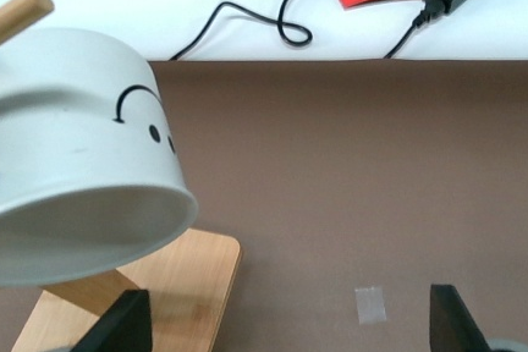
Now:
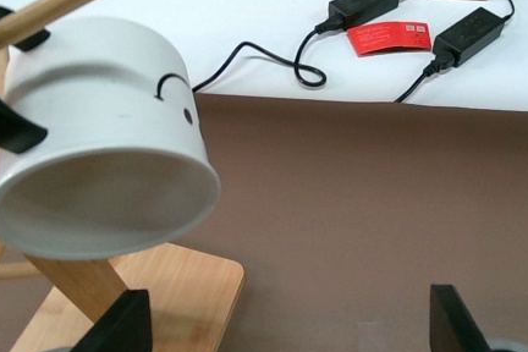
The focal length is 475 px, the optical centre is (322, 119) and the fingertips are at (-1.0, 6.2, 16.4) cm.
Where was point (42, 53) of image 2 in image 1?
out of view
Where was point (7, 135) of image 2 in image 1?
out of view
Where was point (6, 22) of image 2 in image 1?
out of view
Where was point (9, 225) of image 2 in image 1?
out of view
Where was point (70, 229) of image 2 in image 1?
[46, 253]
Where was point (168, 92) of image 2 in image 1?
[129, 111]
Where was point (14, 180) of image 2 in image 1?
out of view
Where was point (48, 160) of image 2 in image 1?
[0, 213]
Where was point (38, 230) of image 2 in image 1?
[11, 263]
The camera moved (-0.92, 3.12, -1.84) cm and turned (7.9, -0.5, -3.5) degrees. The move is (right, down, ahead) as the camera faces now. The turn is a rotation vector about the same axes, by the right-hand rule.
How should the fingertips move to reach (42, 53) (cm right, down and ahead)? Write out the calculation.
In image 1: out of view, so can't triangulate
Estimated depth ≈ 20.8 cm
Right of the camera = (x - centre x) × depth / focal length = (42 - 322) × 20.8 / 475 = -12.3 cm
Down from the camera = (y - centre y) × depth / focal length = (53 - 119) × 20.8 / 475 = -2.9 cm
From the fingertips = (right, down, depth) - fingertips = (-12.3, -2.9, 20.8) - (-1.0, 6.2, 16.4) = (-11.3, -9.1, 4.4) cm
Would closing now pinch that exact spot? no
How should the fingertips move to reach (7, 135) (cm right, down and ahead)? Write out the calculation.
In image 1: out of view, so can't triangulate
Estimated depth ≈ 17.3 cm
Right of the camera = (x - centre x) × depth / focal length = (7 - 322) × 17.3 / 475 = -11.5 cm
Down from the camera = (y - centre y) × depth / focal length = (135 - 119) × 17.3 / 475 = 0.6 cm
From the fingertips = (right, down, depth) - fingertips = (-11.5, 0.6, 17.3) - (-1.0, 6.2, 16.4) = (-10.5, -5.6, 0.9) cm
Would closing now pinch that exact spot? no
